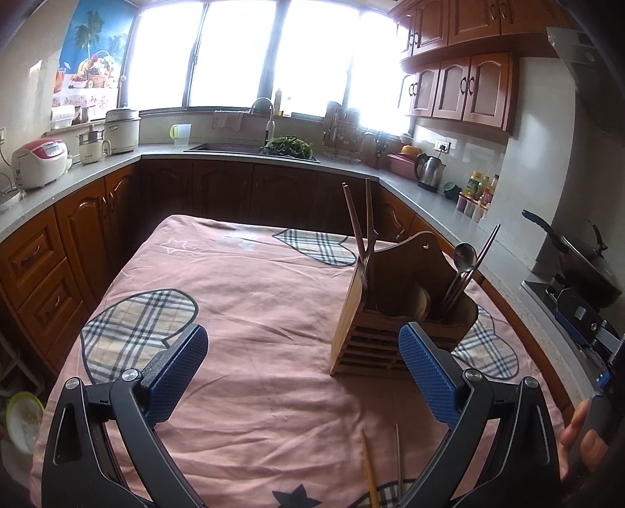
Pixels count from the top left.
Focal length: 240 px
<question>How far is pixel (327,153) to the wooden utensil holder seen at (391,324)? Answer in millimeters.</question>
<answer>Roughly 1582 millimeters</answer>
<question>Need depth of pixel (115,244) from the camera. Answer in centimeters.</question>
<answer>Roughly 101.9 centimeters</answer>
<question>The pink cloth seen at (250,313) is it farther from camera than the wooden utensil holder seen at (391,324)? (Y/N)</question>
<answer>Y</answer>
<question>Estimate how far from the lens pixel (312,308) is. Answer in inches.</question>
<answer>Roughly 14.7 inches</answer>
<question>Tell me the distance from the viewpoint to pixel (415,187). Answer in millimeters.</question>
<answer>Roughly 1309 millimeters</answer>
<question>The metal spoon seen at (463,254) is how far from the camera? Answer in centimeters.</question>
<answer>Roughly 24.5 centimeters</answer>
